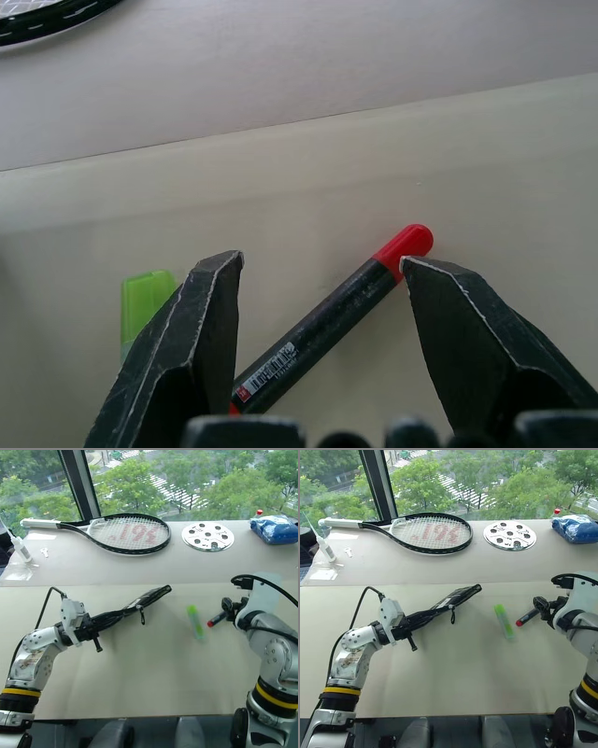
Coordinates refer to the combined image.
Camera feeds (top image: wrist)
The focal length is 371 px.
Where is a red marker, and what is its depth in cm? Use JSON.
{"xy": [327, 329], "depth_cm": 15.9}
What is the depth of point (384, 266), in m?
0.167
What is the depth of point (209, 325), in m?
0.067
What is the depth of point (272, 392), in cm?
15.3
